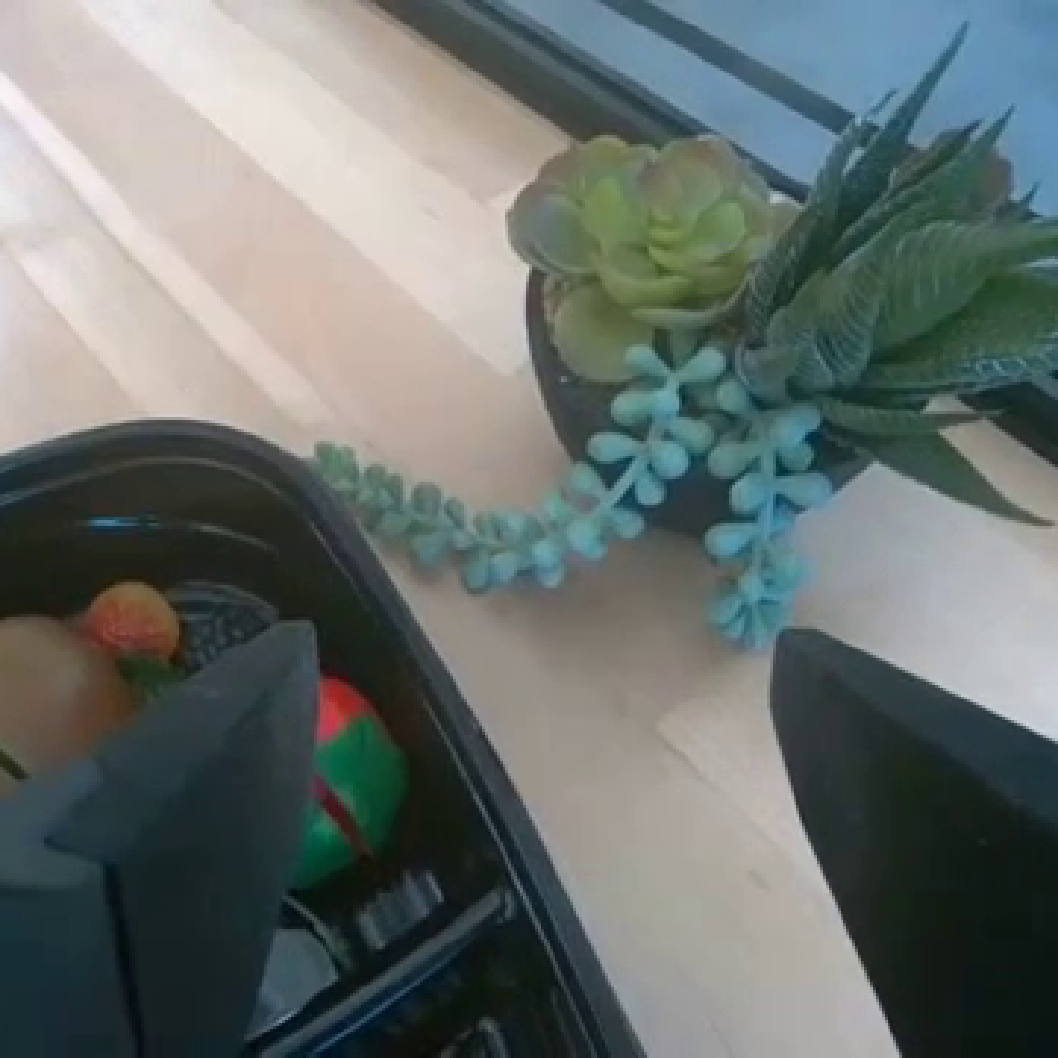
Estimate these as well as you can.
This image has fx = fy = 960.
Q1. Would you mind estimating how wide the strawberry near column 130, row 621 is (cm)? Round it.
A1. approx. 2 centimetres

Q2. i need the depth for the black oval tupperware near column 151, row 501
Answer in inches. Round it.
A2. approx. 9 inches

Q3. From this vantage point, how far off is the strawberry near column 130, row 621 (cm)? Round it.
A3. approx. 23 centimetres

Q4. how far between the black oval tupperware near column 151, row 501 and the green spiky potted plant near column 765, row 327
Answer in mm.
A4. approx. 149 millimetres

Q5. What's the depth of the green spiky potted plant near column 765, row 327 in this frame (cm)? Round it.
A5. approx. 20 centimetres

